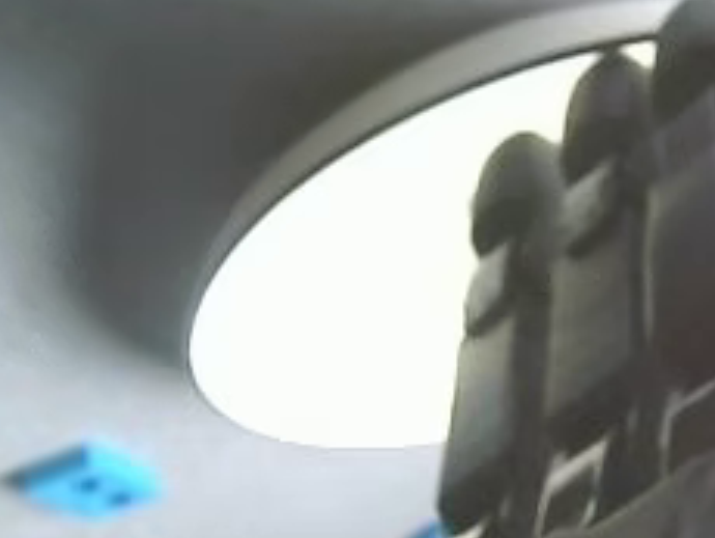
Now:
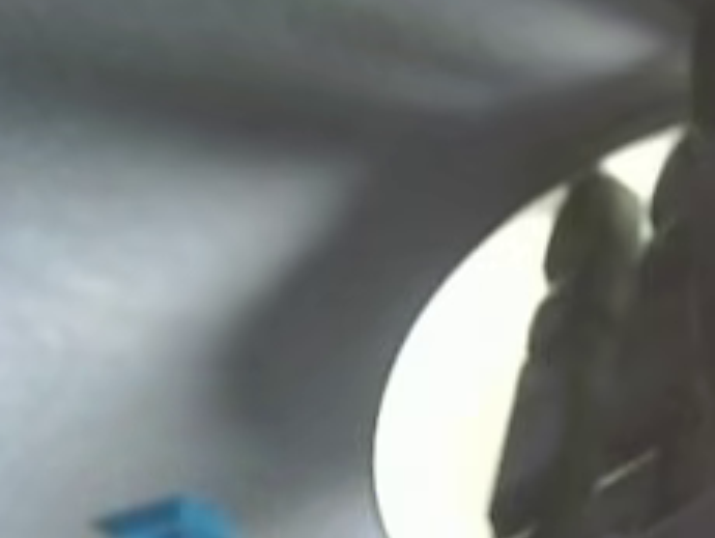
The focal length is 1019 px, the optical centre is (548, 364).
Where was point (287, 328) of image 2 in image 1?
[133, 242]
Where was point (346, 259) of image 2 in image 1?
[169, 159]
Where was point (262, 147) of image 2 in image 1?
[33, 33]
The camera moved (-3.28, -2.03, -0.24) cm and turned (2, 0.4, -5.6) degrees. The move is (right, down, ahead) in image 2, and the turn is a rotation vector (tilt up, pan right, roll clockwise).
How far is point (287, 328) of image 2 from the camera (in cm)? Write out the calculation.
Same point in image 1: (133, 242)
Lens distortion: small
Corrected for the turn = (133, 242) rotated by (-2, -0.4, 5.6) degrees = (139, 237)
Parallax in x = 139 - 287 = -148 px
Pixels from centre = 139 - 548 = -409 px
Depth = (focal length × move right - pixels from centre × move ahead) / parallax = (1019 × (-3.28) - (-409) × (-0.24)) / (-148) = (-3342.32 - 98.16) / (-148) = -3440.48 / (-148) = 23.2 cm
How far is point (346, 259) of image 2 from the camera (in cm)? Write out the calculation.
Same point in image 1: (169, 159)
Lens distortion: small
Corrected for the turn = (169, 159) rotated by (-2, -0.4, 5.6) degrees = (184, 159)
Parallax in x = 184 - 346 = -162 px
Pixels from centre = 184 - 548 = -364 px
Depth = (focal length × move right - pixels from centre × move ahead) / parallax = (1019 × (-3.28) - (-364) × (-0.24)) / (-162) = (-3342.32 - 87.36) / (-162) = -3429.68 / (-162) = 21.2 cm
